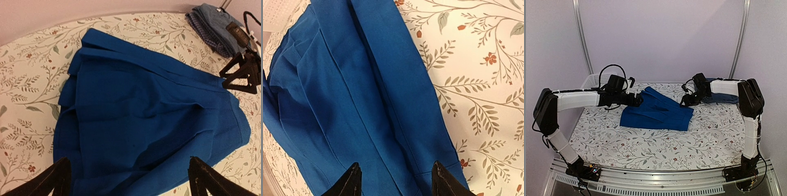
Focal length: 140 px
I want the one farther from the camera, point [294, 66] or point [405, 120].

Point [294, 66]

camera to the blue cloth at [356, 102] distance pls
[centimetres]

Around 14.2 cm

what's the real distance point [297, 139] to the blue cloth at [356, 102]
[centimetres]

Around 9.9 cm

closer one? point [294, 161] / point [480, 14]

Point [480, 14]

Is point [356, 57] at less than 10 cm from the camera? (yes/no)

No

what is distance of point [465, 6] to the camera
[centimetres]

Around 12.9 cm

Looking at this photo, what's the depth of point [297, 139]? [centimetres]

Around 14.5 cm

